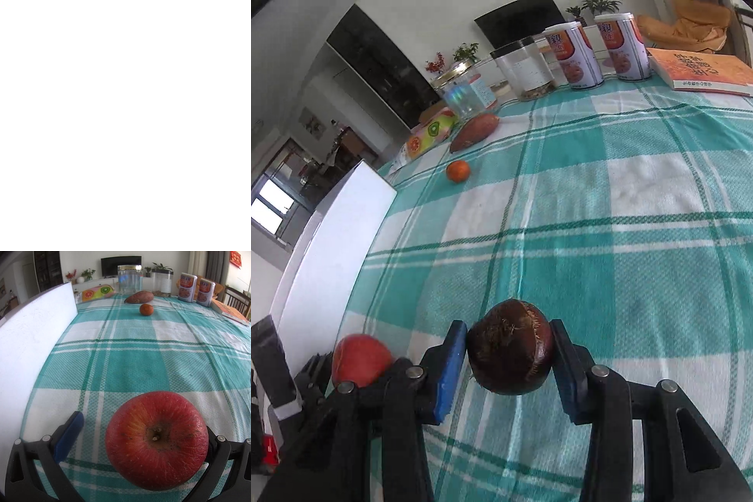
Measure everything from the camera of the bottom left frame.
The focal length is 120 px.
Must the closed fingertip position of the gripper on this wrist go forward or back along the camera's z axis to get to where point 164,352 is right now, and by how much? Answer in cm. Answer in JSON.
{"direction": "forward", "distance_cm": 3.4}

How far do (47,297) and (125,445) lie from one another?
0.779 ft

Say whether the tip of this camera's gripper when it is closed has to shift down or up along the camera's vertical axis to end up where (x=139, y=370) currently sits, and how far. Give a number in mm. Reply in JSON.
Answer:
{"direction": "up", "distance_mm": 45}

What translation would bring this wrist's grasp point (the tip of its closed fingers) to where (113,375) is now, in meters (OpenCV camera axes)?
(-0.023, -0.039, 0.012)

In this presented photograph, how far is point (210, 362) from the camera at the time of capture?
148mm

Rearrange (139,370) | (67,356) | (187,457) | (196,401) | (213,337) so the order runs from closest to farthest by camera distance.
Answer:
1. (187,457)
2. (196,401)
3. (139,370)
4. (67,356)
5. (213,337)

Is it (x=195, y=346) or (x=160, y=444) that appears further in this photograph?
(x=195, y=346)

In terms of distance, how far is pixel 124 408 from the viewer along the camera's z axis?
0.074 m

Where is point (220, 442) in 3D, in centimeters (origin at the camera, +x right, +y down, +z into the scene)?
(6.7, 4.8, 5.5)

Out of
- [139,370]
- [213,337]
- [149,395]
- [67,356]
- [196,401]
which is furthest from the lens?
[213,337]

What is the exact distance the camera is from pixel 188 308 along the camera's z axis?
28.8 cm

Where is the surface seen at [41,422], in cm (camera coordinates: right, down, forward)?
(-9.9, 5.2, 10.6)

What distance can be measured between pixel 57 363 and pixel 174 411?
0.170 m

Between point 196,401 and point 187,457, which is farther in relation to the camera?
point 196,401

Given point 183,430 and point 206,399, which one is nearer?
point 183,430

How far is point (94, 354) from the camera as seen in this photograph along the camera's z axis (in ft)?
0.548

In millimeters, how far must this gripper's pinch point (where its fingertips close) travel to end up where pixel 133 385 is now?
28

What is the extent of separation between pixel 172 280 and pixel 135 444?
1.675 feet

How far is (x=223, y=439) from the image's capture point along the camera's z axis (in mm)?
58

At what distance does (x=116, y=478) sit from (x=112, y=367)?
0.125 meters

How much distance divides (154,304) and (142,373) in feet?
0.871

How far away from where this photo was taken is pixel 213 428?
91 millimetres

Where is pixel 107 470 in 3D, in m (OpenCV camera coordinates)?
(-0.017, 0.082, 0.079)

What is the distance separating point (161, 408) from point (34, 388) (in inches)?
6.63

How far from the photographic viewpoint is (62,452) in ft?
0.210

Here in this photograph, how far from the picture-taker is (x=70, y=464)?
8.1 cm

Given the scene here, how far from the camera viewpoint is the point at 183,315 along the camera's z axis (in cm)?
25.0
